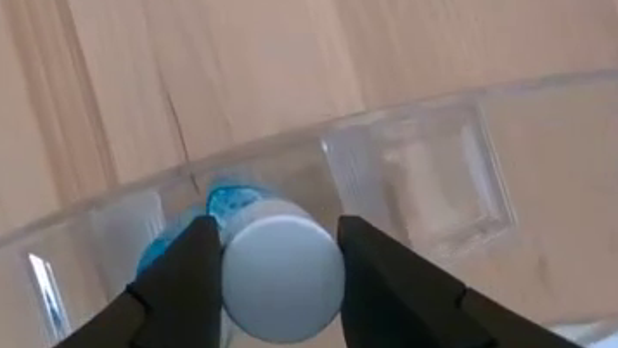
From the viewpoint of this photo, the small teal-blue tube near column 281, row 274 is 96 mm away.
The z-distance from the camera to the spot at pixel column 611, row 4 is 212 mm.
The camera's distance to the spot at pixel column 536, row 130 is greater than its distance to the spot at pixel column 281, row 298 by 117 mm.
